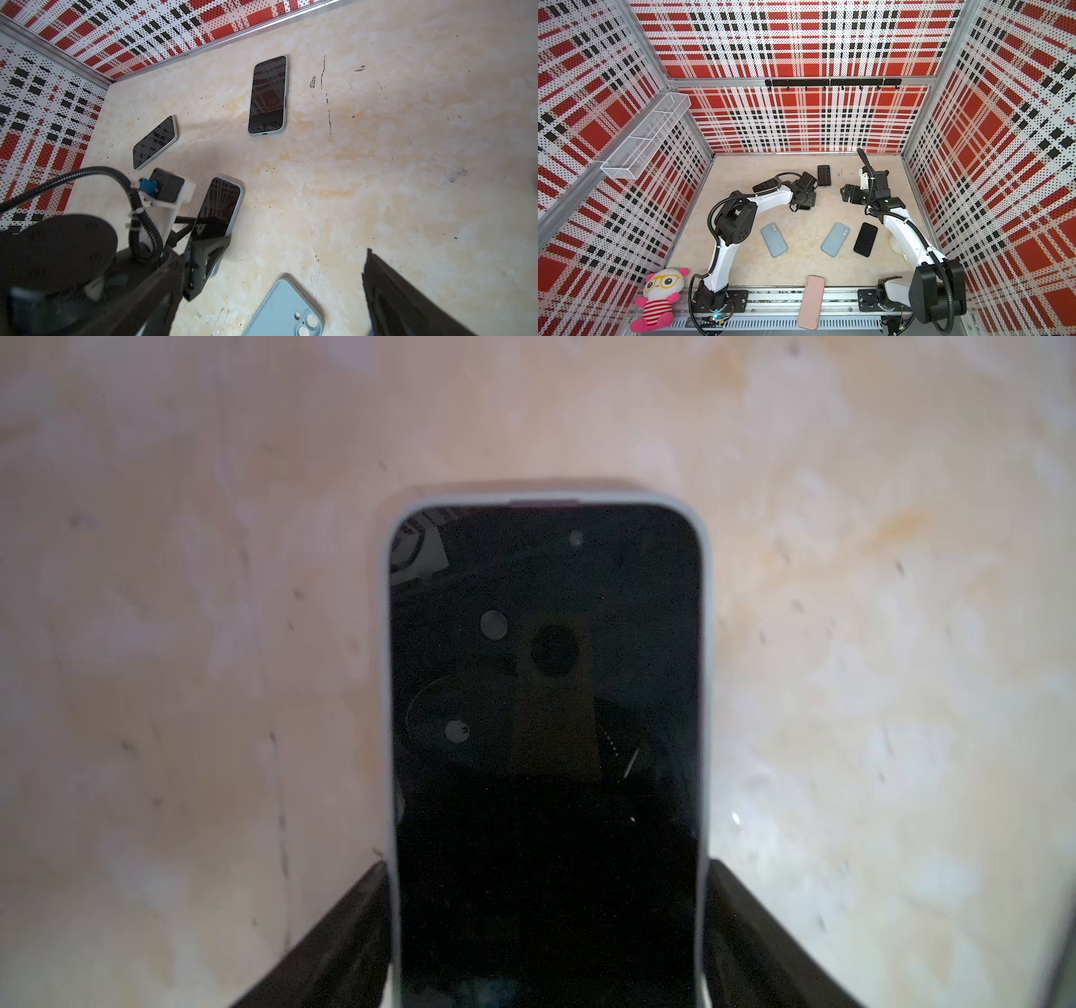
From the tips of the fingers, how far is it to the phone at pixel [544, 685] in metres? No need to be exact.
0.05
